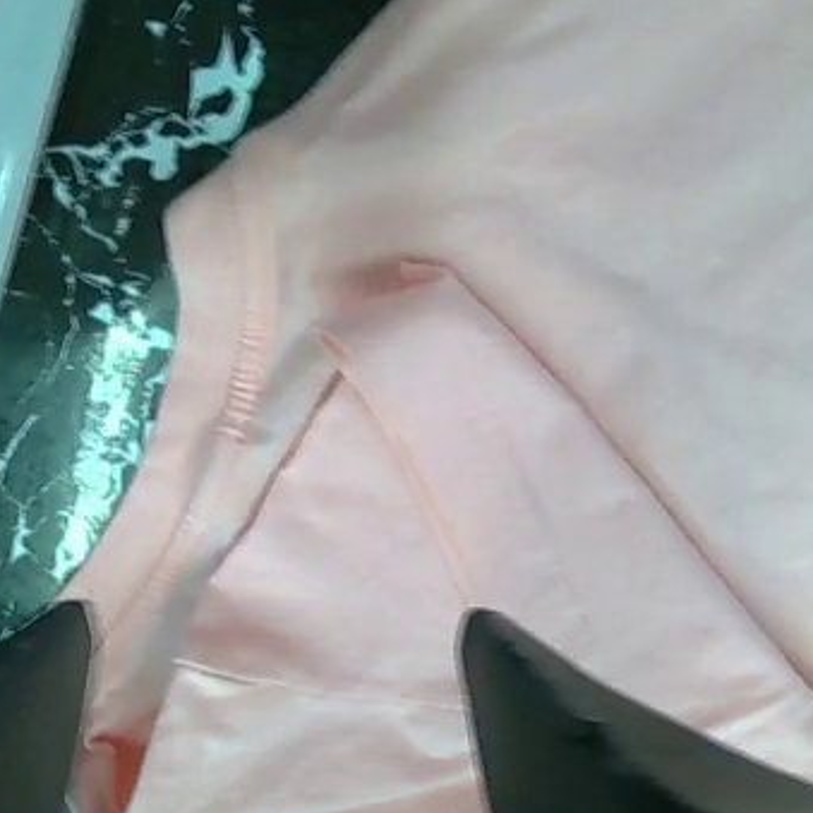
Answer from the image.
Need to know: does aligning with the cloth seen at [617, 322] require a leftward move of the jaws? (Y/N) -> N.
Distance the end effector must still advance to draw even with the cloth seen at [617, 322] in centimetres? No need to be exact. Just the number. -> 12
